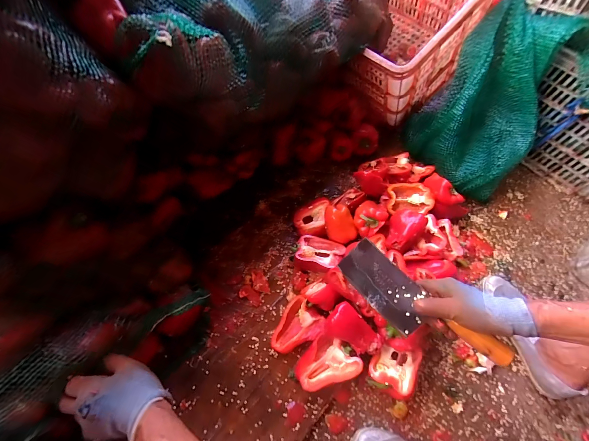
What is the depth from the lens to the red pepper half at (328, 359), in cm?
49.6
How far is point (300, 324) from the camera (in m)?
0.511
